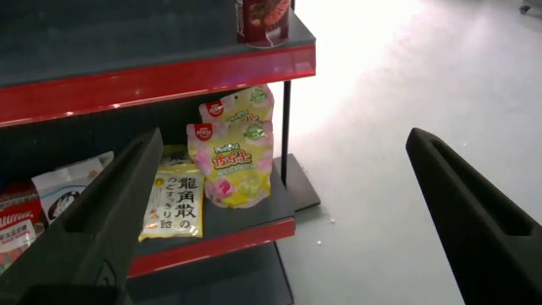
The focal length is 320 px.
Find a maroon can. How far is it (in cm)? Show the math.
Location: (266, 29)
Edge pixels: (237, 11), (289, 11)
Size in the image = 289 - 237 = 52 px
Actual size ≈ 5.9 cm
Distance from the camera = focal length · actual size / size in the image = 320 · 5.9 / 52 = 36.3 cm
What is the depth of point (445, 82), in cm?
202.2
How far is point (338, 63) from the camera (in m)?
2.126
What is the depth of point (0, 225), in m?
0.660
